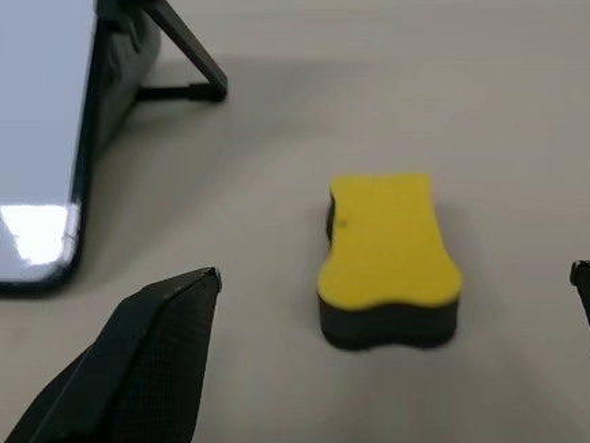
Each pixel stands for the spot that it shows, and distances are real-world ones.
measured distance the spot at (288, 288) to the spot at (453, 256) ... 2.4 in
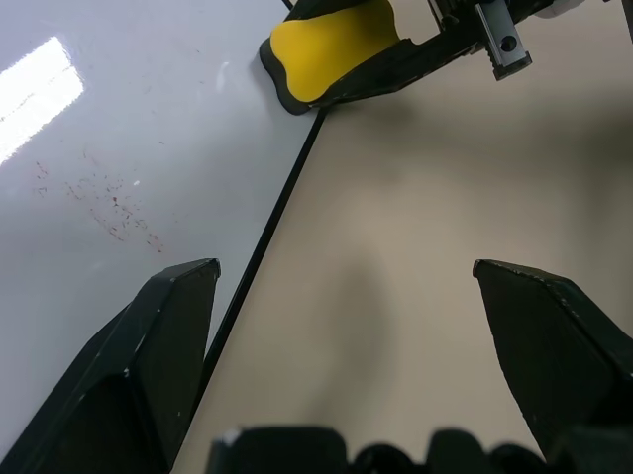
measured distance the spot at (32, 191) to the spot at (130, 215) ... 1.2 in
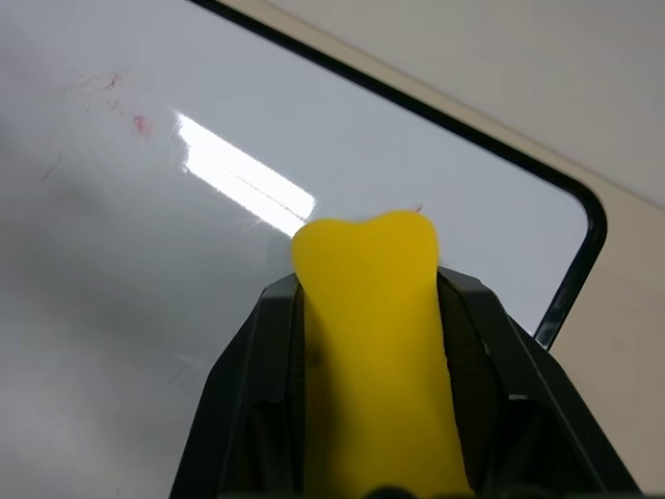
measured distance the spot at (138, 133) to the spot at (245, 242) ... 2.0 in
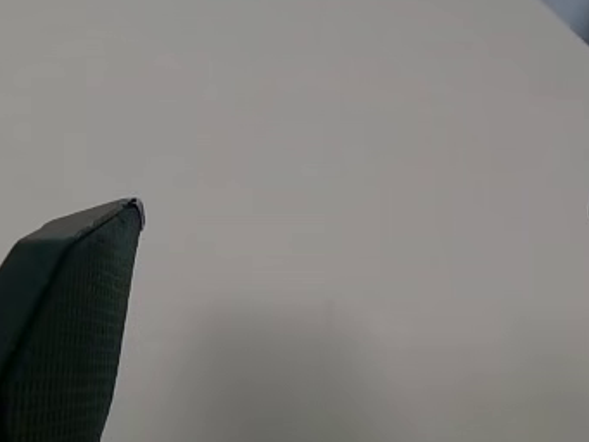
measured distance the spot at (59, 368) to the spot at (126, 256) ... 1.1 in
